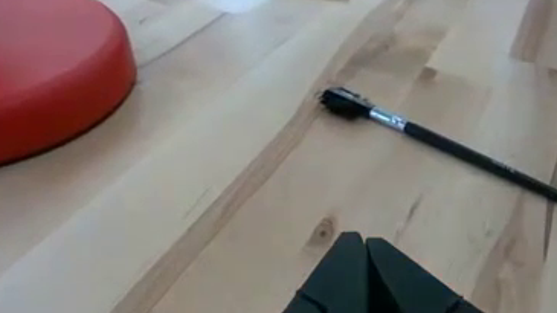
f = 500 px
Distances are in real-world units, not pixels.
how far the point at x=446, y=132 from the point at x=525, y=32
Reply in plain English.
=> Estimated: 15.4 centimetres.
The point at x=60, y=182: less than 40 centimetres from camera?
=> yes
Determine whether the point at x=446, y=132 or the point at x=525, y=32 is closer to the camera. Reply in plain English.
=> The point at x=446, y=132 is nearer the lens.
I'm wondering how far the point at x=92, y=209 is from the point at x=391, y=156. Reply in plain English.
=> Estimated: 13.4 centimetres.
